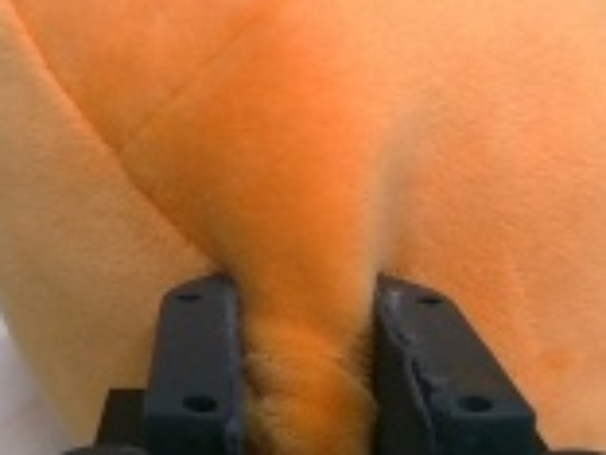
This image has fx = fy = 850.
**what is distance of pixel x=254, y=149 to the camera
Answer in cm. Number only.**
9.2

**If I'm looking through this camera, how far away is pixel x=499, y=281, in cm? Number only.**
10.0

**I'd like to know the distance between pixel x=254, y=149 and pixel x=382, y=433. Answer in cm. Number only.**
3.3

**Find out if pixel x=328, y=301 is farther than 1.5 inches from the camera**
yes

